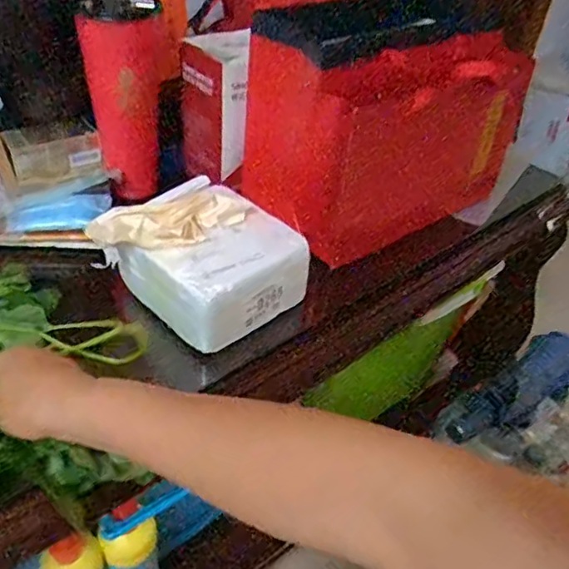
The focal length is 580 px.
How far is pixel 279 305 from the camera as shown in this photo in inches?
23.87

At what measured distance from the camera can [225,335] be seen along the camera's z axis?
563mm

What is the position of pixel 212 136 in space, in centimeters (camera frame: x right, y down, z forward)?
(-9.3, -19.1, 75.2)

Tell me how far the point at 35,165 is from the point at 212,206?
0.275 meters

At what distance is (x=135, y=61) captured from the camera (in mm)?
698

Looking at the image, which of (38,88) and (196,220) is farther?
(38,88)

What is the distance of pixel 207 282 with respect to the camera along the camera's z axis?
1.715 feet

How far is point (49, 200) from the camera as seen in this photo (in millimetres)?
699

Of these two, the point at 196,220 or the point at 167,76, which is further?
the point at 167,76

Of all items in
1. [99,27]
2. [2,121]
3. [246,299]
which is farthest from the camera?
[2,121]

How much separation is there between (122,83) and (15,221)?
0.208 m

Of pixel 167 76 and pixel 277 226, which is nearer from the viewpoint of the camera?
pixel 277 226

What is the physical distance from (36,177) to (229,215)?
0.920ft

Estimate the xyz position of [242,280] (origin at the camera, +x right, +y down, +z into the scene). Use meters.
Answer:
(-0.039, -0.003, 0.542)

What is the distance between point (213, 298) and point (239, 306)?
37mm

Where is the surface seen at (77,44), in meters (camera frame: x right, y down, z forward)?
(-0.241, -0.279, 0.677)

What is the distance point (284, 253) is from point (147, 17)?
1.111 ft

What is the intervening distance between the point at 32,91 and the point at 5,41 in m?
0.061

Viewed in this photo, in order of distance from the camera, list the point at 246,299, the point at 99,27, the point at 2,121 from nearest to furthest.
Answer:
the point at 246,299 → the point at 99,27 → the point at 2,121

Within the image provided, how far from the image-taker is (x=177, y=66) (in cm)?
72.0

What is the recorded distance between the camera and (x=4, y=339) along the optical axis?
530 millimetres

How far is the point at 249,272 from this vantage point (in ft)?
1.810

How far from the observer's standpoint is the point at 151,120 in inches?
28.81
